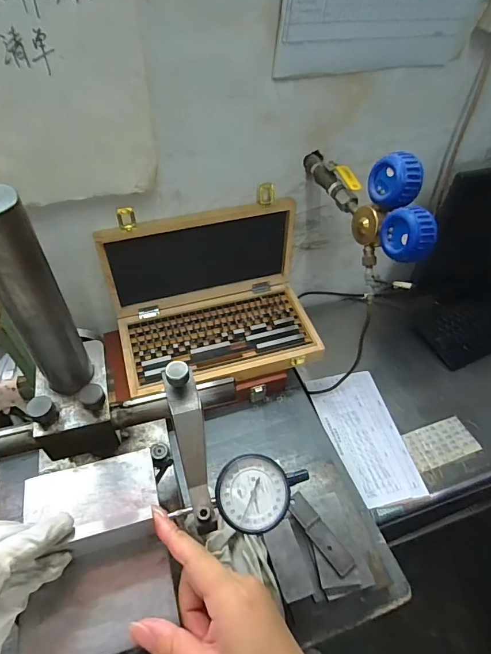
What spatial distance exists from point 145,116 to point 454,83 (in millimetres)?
515

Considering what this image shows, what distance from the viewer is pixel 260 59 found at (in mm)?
542

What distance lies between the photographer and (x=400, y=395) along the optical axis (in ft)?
2.806

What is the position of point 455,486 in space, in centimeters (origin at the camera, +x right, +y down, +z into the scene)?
(36.3, 27.8, 71.0)

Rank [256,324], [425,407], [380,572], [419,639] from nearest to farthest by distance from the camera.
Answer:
[380,572] < [256,324] < [425,407] < [419,639]

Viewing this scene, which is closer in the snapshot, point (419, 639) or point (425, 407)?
point (425, 407)

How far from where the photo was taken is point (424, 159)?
0.788m

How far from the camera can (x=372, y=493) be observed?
683 millimetres

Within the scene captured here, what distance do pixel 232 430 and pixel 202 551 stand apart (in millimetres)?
452

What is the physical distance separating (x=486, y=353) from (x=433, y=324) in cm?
13.5

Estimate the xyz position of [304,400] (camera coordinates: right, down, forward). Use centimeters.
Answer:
(10.9, 13.8, 75.1)

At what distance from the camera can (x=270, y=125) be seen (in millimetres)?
618

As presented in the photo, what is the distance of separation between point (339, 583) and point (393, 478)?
0.246m

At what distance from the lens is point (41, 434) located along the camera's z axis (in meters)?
0.320

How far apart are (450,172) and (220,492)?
794mm

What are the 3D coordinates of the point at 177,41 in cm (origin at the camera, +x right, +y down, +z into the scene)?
(-8.6, -35.8, 50.4)

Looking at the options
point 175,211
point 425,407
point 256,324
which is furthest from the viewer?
point 425,407

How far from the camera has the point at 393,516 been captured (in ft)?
2.211

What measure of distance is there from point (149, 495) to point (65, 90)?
1.494 feet

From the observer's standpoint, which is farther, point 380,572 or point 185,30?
point 380,572

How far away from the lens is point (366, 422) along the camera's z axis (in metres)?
0.776

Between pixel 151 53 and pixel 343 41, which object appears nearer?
pixel 151 53

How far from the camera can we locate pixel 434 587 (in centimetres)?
126.0
